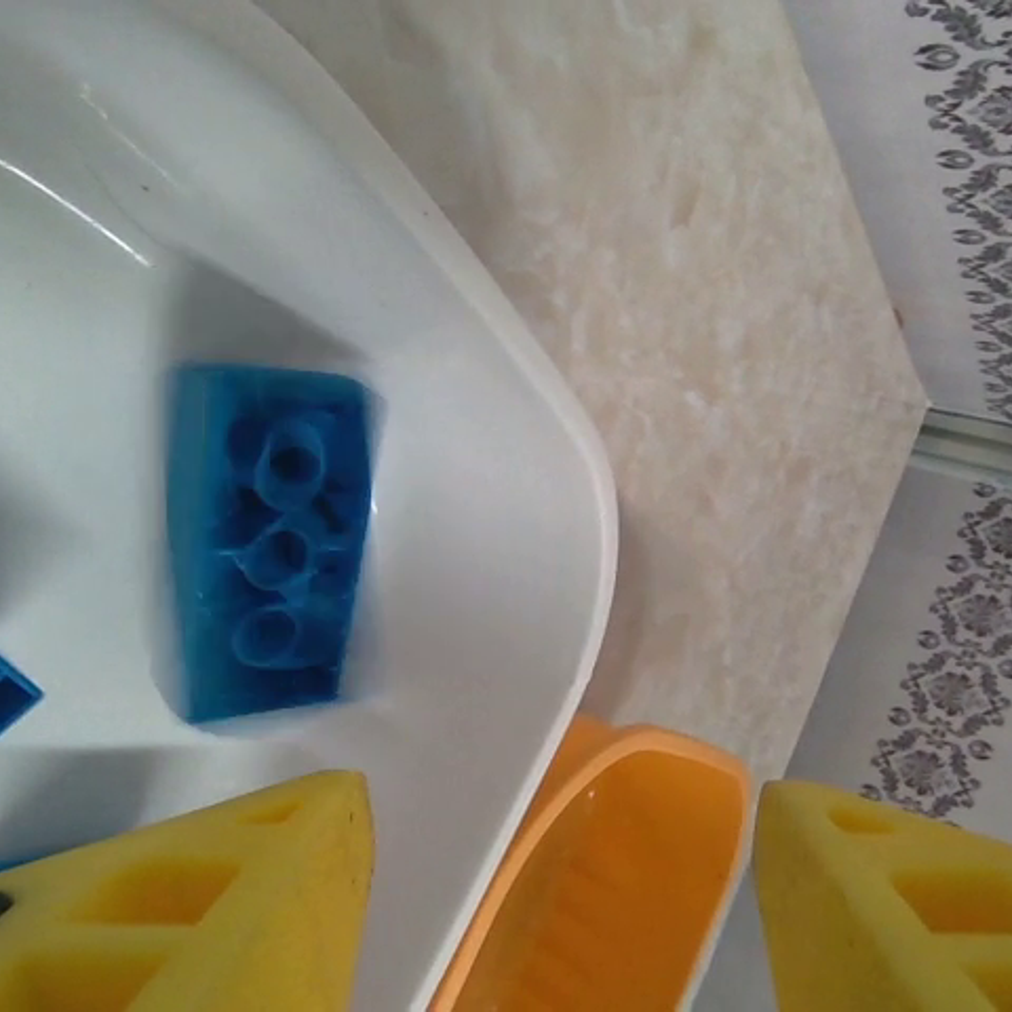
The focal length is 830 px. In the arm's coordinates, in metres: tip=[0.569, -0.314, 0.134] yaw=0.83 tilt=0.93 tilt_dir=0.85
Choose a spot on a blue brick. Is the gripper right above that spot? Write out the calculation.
Blue brick: at (266, 547)
Where the gripper would land: (107, 553)
Offset right in the image ≈ 0.022 m
Offset up in the image ≈ -0.003 m
Image right, in the arm's axes = (cos(yaw), sin(yaw)) = (cos(0.83), sin(0.83)) = (0.675, 0.738)
Image up, in the arm's axes = (-sin(yaw), cos(yaw)) = (-0.738, 0.675)
Move = offset right * image right + offset up * image up = 0.022 * (0.675, 0.738) + (-0.003) * (-0.738, 0.675) = (0.017, 0.014) m
New position = tip + move = (0.569, -0.314) + (0.017, 0.014) = (0.586, -0.300) m
Distance to move = sqrt(0.017^2 + 0.014^2) = 0.022 m
Lined up (within 0.02 m)? 0.022 >= 0.02, so no
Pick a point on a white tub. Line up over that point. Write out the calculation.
White tub: at (532, 422)
Where the gripper would land: (107, 553)
Offset right in the image ≈ 0.055 m
Offset up in the image ≈ 0.022 m
Image right, in the arm's axes = (cos(yaw), sin(yaw)) = (cos(0.83), sin(0.83)) = (0.675, 0.738)
Image up, in the arm's axes = (-sin(yaw), cos(yaw)) = (-0.738, 0.675)
Move = offset right * image right + offset up * image up = 0.055 * (0.675, 0.738) + 0.022 * (-0.738, 0.675) = (0.021, 0.055) m
New position = tip + move = (0.569, -0.314) + (0.021, 0.055) = (0.590, -0.259) m
Distance to move = sqrt(0.021^2 + 0.055^2) = 0.059 m
Already lined up (within 0.02 m)? 0.059 >= 0.02, so no
